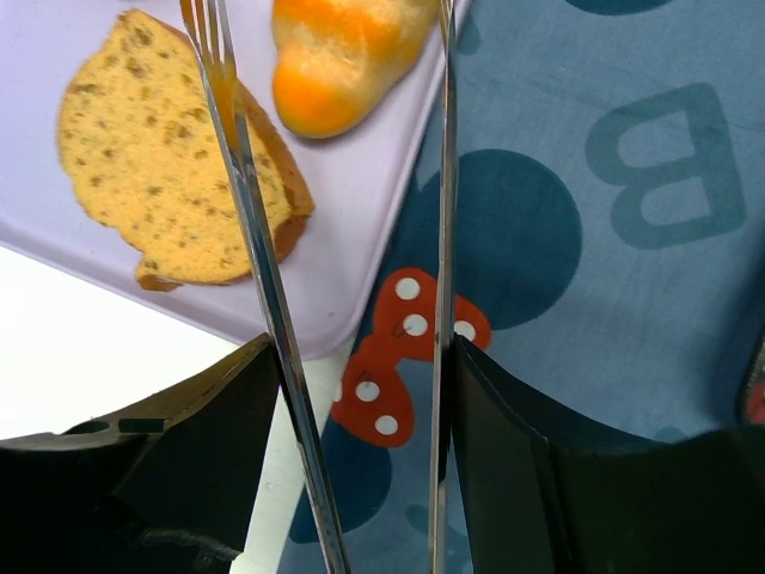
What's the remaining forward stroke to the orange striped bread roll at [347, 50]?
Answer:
84mm
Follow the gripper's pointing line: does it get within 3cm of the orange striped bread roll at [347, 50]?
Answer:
No
